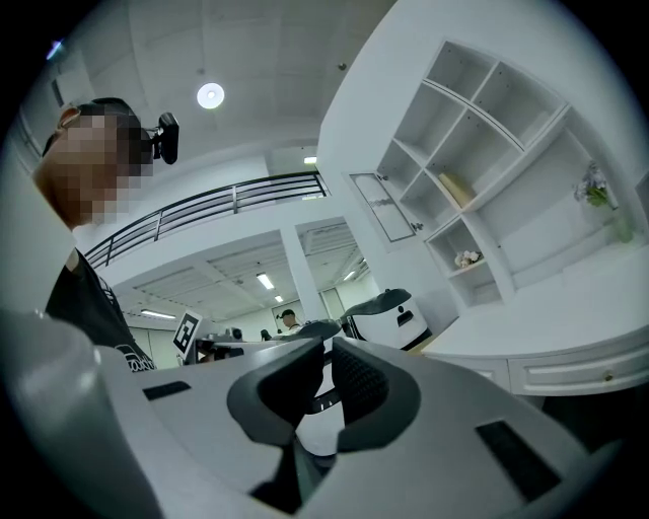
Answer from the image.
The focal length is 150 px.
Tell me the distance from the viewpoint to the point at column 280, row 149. Around 334.6 centimetres.
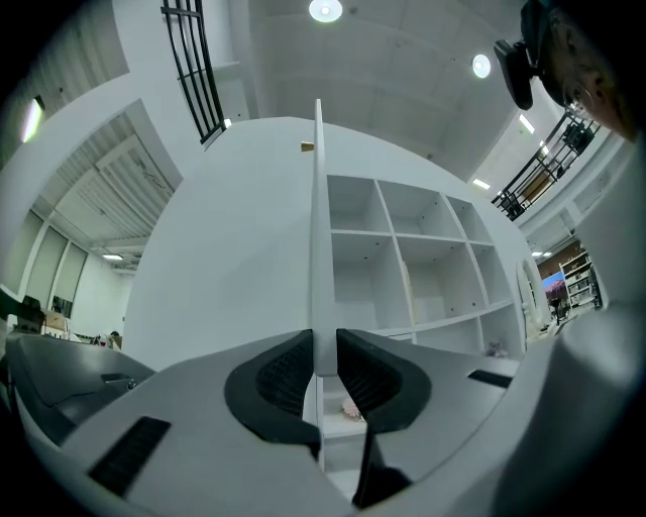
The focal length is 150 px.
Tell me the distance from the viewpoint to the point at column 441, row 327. Around 62.5 centimetres.
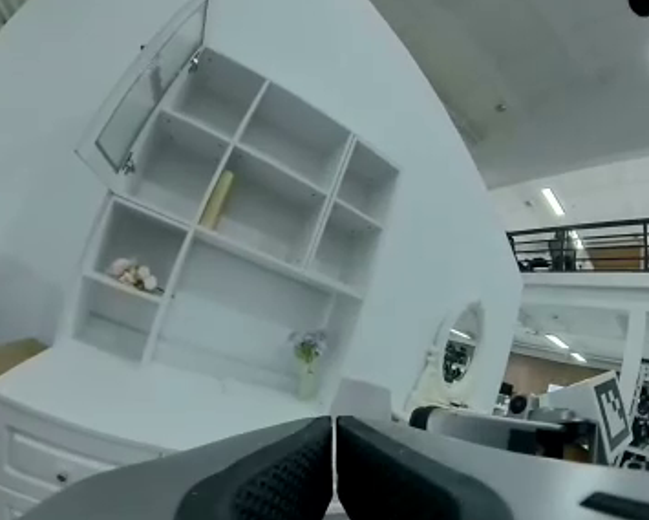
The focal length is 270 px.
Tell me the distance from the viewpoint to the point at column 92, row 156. Around 53.7 centimetres.
